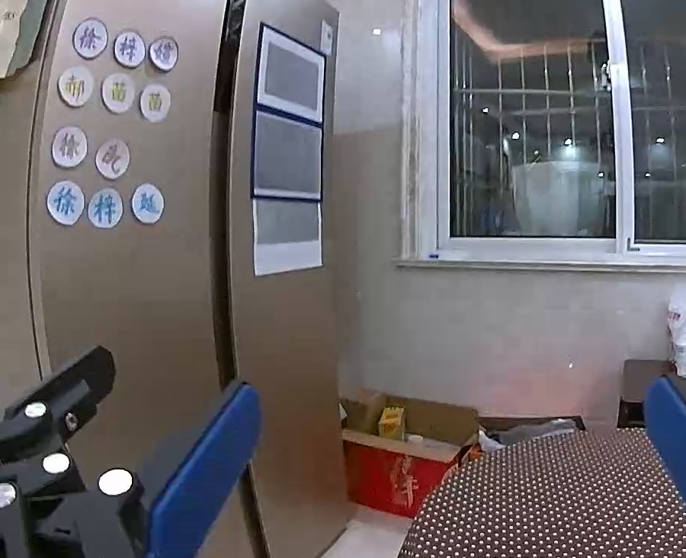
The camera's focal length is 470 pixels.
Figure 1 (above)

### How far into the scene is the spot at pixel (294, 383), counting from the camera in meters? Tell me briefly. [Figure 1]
The spot at pixel (294, 383) is at a depth of 1.267m.

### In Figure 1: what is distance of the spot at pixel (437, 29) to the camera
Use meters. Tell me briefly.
The depth of the spot at pixel (437, 29) is 1.630m.

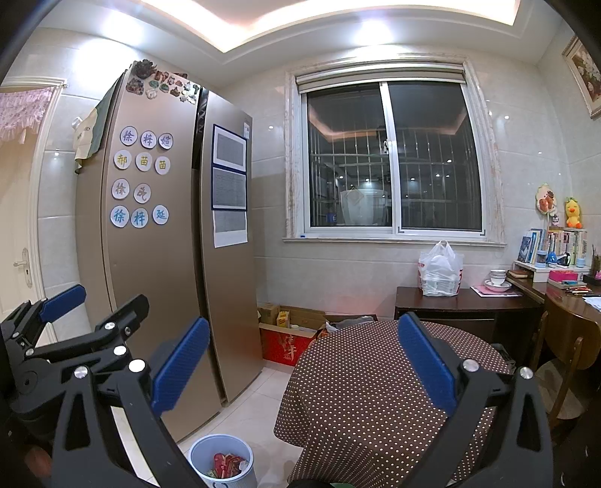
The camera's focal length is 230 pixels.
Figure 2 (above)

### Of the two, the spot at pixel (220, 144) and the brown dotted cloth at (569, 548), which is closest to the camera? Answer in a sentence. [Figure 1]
Between the spot at pixel (220, 144) and the brown dotted cloth at (569, 548), the lens is nearest to the brown dotted cloth at (569, 548).

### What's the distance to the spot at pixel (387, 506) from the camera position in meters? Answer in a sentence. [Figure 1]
The photo places the spot at pixel (387, 506) at a depth of 1.582m.

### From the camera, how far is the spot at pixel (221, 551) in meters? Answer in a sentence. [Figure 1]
Relative to the camera, the spot at pixel (221, 551) sits at a depth of 1.001m.

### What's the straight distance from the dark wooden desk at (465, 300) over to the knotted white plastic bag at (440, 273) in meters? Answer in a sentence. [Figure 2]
Measured in 3D, the distance from the dark wooden desk at (465, 300) to the knotted white plastic bag at (440, 273) is 0.219m.

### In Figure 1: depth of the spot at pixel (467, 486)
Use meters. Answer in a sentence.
The range from the camera to the spot at pixel (467, 486) is 0.584m.

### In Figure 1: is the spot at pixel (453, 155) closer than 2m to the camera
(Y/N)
Y

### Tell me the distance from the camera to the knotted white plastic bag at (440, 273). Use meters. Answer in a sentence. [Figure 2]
The estimated depth of the knotted white plastic bag at (440, 273) from the camera is 1.120m.

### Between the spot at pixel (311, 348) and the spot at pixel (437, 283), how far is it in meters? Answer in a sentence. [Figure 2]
Between the spot at pixel (437, 283) and the spot at pixel (311, 348), the distance is 0.898m.

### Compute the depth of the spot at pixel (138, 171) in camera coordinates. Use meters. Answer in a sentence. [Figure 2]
The spot at pixel (138, 171) lies at roughly 0.649m from the camera.

